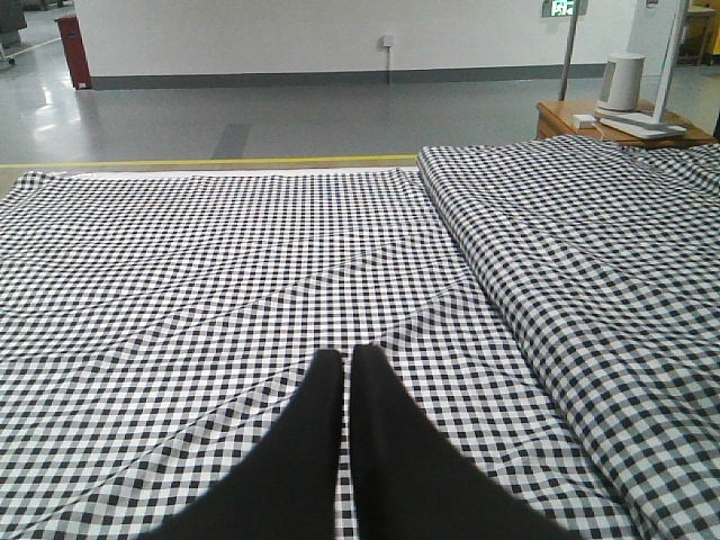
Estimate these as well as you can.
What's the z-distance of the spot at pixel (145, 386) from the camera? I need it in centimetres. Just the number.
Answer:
75.8
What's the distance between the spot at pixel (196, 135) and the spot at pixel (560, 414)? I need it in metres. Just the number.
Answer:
3.232
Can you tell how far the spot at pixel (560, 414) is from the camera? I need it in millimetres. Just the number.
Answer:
692
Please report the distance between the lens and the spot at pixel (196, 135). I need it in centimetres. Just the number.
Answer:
354.1
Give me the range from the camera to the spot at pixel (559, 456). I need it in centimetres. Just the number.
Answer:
63.9
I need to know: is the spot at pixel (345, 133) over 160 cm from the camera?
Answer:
Yes.
